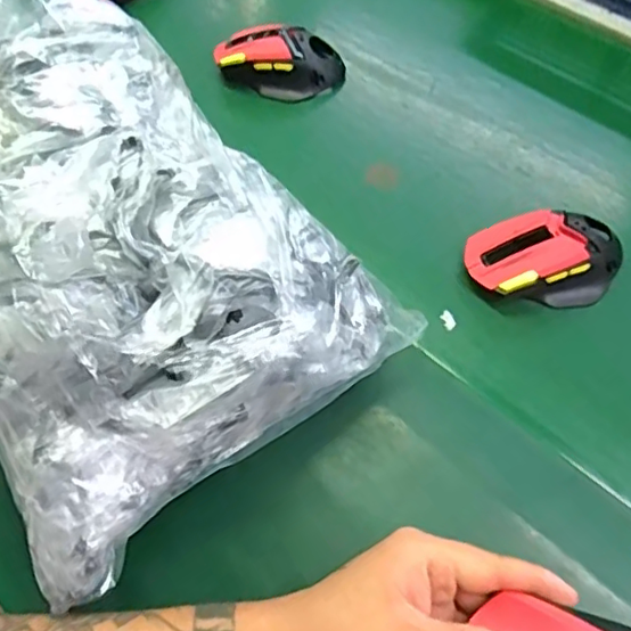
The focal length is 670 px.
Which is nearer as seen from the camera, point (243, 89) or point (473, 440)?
point (473, 440)

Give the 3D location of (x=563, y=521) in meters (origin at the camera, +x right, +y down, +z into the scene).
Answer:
(0.151, 0.125, 0.406)

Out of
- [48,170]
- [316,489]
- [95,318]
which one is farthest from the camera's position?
[316,489]

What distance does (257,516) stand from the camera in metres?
0.426

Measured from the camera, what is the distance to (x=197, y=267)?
1.158ft

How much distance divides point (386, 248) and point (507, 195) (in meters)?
0.109

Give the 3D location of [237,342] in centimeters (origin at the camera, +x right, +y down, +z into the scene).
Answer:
(-4.0, 1.4, 34.6)

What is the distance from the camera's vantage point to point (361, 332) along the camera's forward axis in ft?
1.330

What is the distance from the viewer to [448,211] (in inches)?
20.88

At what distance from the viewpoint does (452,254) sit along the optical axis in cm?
51.1

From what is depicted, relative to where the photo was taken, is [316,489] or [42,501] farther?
[316,489]

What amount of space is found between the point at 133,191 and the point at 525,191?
0.322 metres

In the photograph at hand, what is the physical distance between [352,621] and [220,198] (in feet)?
0.770

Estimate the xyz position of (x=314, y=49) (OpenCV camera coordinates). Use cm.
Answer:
(-0.1, -24.0, 60.3)

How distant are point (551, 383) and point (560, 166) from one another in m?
0.205

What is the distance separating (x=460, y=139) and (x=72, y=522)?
42.3 centimetres

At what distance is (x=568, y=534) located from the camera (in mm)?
403

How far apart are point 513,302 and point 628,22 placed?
1.115 feet

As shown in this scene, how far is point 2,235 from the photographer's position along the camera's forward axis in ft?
1.205

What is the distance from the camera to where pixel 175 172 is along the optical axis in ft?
1.274

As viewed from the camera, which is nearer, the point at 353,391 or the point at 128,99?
the point at 128,99

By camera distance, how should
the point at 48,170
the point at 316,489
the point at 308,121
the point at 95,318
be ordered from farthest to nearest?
the point at 308,121 > the point at 316,489 > the point at 48,170 > the point at 95,318

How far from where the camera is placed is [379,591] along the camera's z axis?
1.071ft
